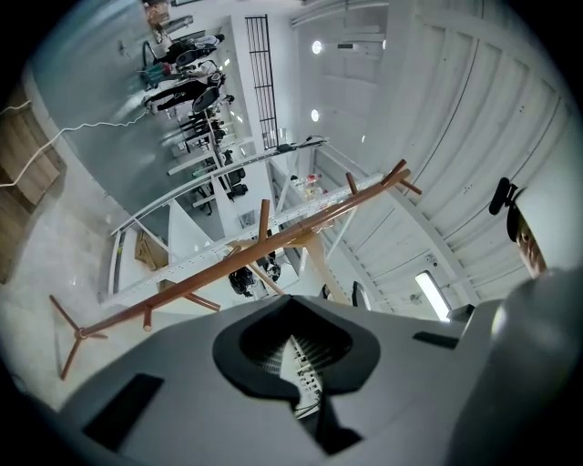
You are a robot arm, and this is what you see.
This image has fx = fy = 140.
Locate a rack and estimate the distance from the camera (meters). (Use 'n/a' if it's out of view.)
(247, 255), 0.27 meters

